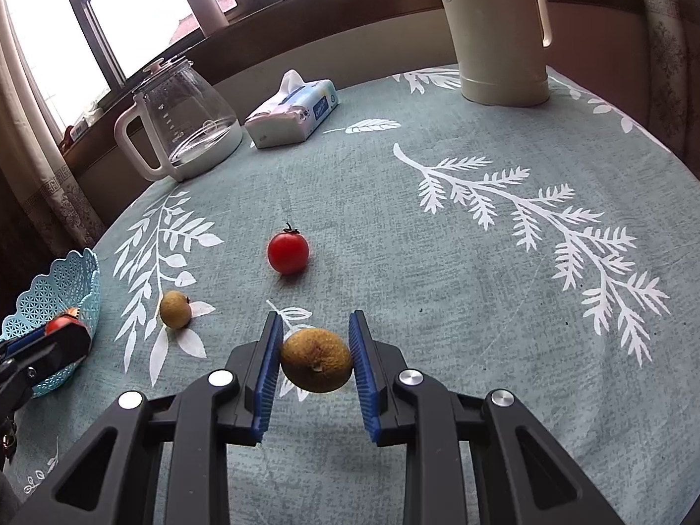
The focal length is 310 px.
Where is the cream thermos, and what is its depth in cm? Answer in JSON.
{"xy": [497, 15], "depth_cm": 21.5}
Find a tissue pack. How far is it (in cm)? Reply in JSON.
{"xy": [291, 114], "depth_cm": 36.8}
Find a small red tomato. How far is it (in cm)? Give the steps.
Location: (288, 253)
Edges: (273, 236), (304, 269)
Apparent size = sqrt((304 - 273)^2 + (269 - 236)^2) = 45 px
Actual size ≈ 3.1 cm
Distance from the camera = focal length * actual size / apparent size = 310 * 3.1 / 45 = 21.4 cm
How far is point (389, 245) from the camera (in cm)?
19.8
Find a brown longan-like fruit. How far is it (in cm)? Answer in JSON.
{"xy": [316, 359], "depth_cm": 10.6}
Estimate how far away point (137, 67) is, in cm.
74.8
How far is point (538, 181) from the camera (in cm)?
18.2
